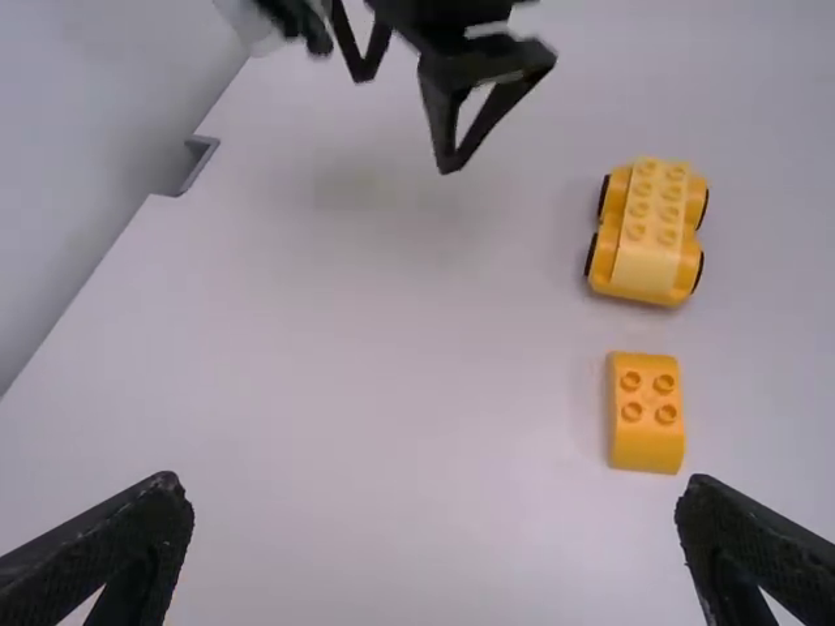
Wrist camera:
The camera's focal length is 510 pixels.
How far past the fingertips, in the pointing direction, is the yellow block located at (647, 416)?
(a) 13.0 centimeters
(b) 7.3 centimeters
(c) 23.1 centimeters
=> a
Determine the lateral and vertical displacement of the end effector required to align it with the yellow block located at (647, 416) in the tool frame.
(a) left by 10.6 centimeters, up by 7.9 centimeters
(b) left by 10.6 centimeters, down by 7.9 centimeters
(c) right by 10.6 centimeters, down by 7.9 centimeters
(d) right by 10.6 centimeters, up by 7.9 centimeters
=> c
